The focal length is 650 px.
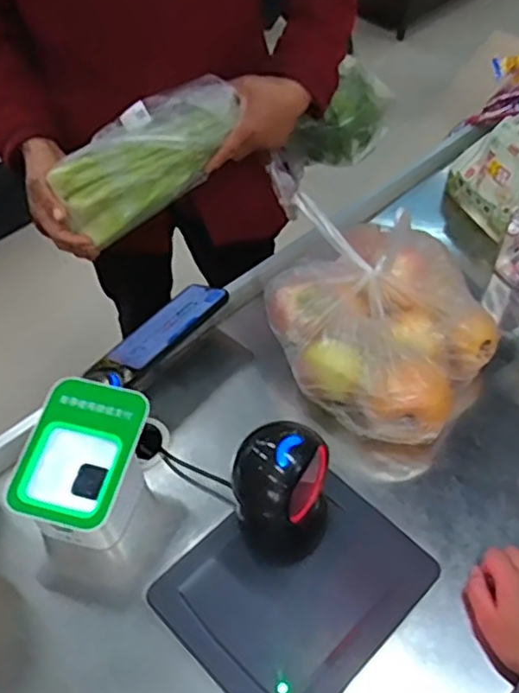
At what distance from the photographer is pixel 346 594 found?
2.112 ft

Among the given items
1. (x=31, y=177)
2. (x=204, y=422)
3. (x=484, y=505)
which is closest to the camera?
(x=484, y=505)

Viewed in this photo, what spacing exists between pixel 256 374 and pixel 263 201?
1.078ft

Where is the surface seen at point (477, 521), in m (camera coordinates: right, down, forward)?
(0.232, 0.187, 0.678)

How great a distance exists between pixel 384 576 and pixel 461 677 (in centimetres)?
11.3

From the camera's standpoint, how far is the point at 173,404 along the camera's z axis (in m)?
0.791

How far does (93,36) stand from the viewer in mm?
890

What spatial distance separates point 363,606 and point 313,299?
1.085 feet

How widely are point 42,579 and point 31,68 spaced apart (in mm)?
670

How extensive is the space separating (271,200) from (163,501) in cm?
51.4

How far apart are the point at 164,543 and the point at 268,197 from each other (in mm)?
557

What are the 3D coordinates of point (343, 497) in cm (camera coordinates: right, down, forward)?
(9.2, 16.4, 70.4)

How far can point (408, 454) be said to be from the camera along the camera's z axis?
0.755 meters

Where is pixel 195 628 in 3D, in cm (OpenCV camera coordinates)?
(-5.9, 26.5, 62.1)

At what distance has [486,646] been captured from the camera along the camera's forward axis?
59.1 cm

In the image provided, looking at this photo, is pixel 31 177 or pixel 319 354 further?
pixel 31 177

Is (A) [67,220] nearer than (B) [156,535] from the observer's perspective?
No

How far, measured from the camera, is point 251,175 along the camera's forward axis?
38.94 inches

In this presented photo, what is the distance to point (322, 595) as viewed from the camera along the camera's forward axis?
0.643 meters

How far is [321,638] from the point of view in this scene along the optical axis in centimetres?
61.7

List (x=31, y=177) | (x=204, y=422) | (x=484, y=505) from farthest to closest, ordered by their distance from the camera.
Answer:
1. (x=31, y=177)
2. (x=204, y=422)
3. (x=484, y=505)

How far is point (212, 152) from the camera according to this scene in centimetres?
92.3
